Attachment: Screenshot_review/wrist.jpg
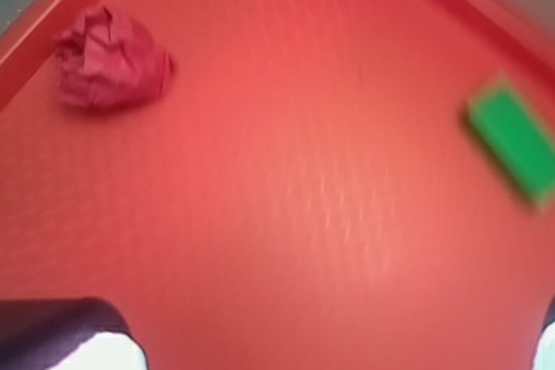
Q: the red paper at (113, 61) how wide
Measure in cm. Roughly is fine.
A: 5 cm
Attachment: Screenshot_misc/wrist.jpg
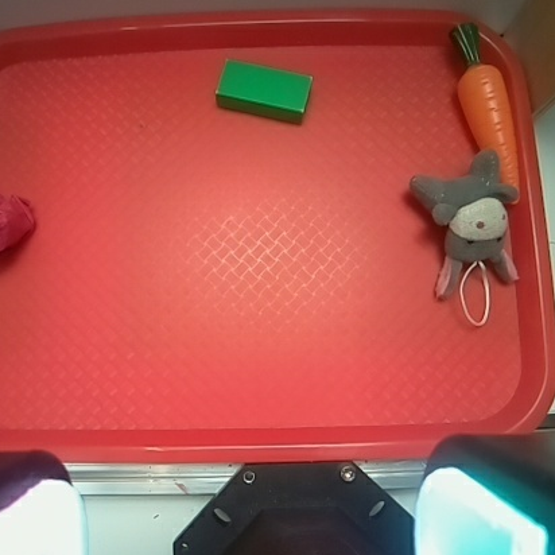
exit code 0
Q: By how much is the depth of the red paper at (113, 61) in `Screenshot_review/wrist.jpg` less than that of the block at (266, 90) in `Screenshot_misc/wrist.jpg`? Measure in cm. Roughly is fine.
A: 8 cm
